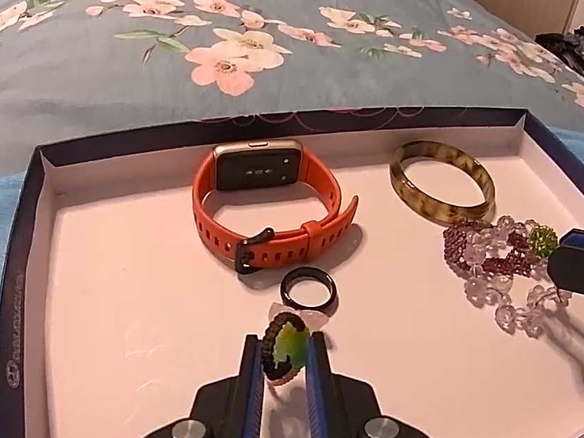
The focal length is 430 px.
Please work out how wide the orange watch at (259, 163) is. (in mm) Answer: roughly 67 millimeters
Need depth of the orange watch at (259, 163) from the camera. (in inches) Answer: roughly 7.9 inches
